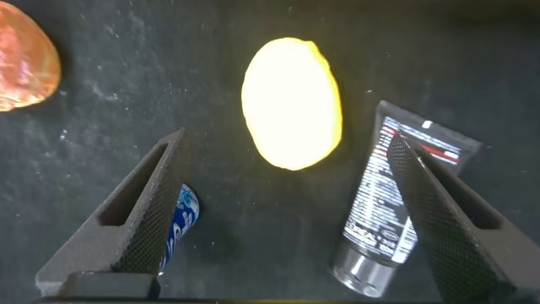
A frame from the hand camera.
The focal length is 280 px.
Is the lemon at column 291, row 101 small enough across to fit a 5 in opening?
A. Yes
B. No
A
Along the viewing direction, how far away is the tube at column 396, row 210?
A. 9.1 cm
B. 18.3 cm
B
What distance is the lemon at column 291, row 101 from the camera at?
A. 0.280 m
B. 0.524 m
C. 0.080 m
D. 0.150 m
D
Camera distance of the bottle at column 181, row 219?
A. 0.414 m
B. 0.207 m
B
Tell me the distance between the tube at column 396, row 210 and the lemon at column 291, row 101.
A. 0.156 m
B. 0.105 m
B
